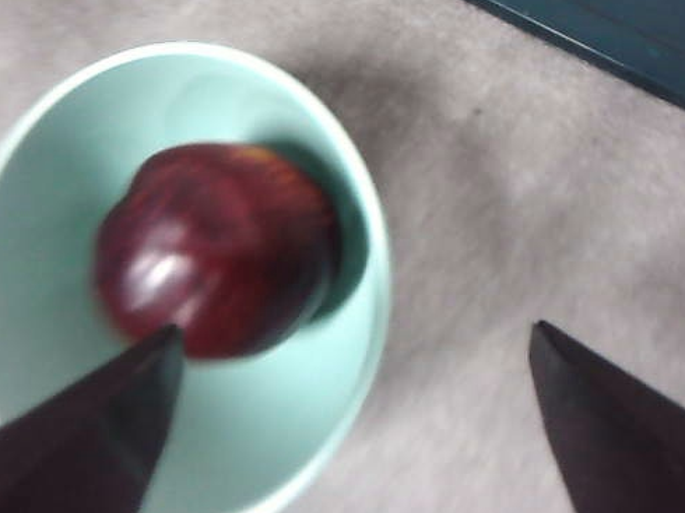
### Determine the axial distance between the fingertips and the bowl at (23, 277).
About 2.5 in

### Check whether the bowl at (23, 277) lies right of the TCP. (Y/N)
N

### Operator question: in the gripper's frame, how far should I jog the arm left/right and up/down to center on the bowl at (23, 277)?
Left 3.9 in, down 0.8 in

